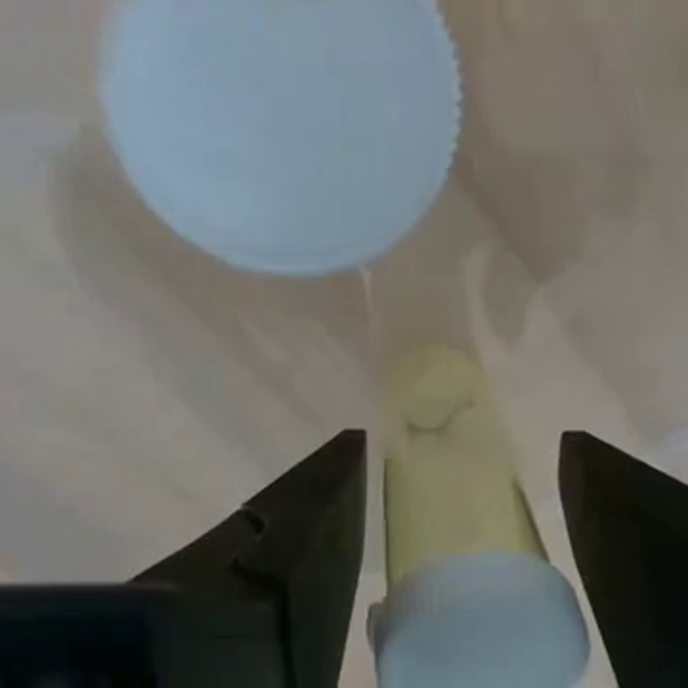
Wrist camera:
Distance of the bottle located at x=455, y=516 from the gripper fingertips? Roughly is fine.
~0.02 meters
